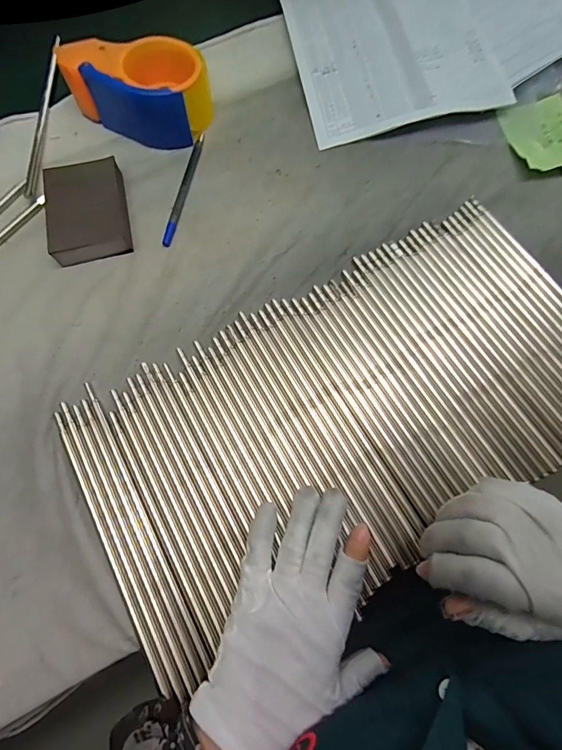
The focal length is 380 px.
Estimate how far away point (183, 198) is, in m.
0.377
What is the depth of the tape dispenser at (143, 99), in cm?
38.3
